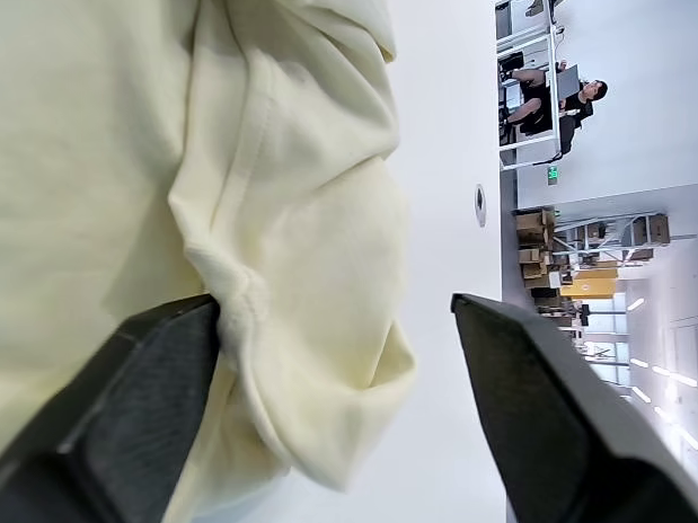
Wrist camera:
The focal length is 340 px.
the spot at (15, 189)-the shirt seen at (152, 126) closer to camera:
The spot at (15, 189)
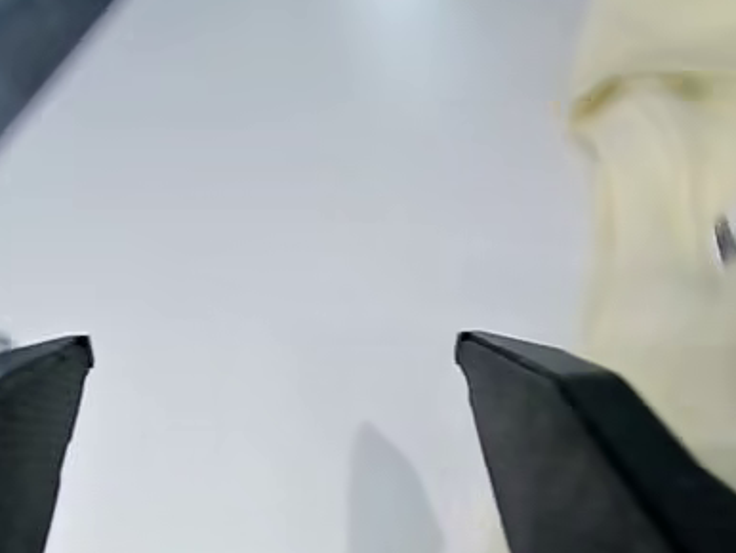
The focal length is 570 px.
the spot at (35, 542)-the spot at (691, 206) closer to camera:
The spot at (35, 542)
